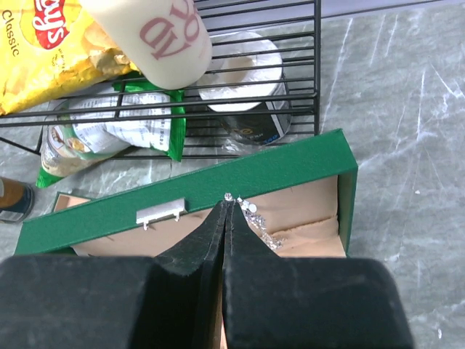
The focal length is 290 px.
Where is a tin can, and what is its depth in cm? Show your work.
Location: (17, 194)
Edge pixels: (17, 181), (17, 222)
Apparent span = 222 − 181 = 41 px
Physical span ≈ 6.7 cm
Depth = focal length × physical span / apparent span = 290 × 6.7 / 41 = 47.4 cm
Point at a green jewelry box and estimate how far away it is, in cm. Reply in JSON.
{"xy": [301, 183], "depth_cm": 15.9}
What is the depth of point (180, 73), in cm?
26.7
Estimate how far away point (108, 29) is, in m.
0.22
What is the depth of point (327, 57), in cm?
42.2
